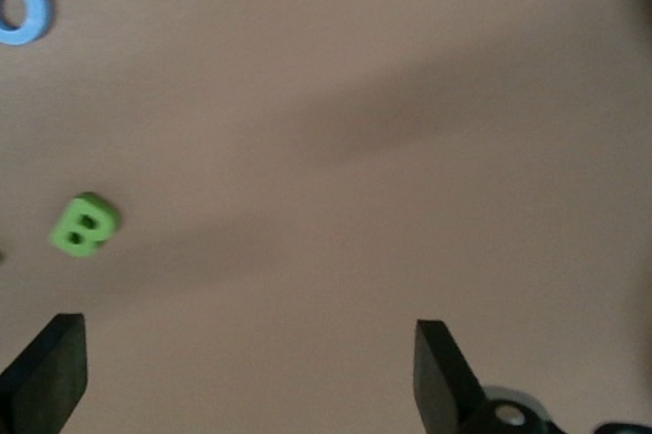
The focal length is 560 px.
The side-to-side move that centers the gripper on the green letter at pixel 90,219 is 9.3 centimeters to the left.
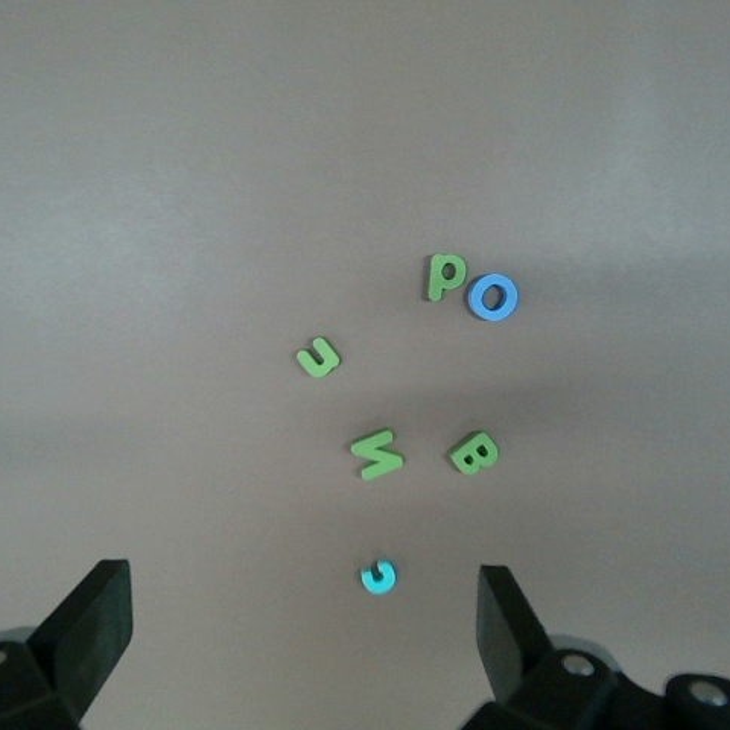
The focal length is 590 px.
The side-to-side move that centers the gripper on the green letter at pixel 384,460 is 4.1 centimeters to the right.
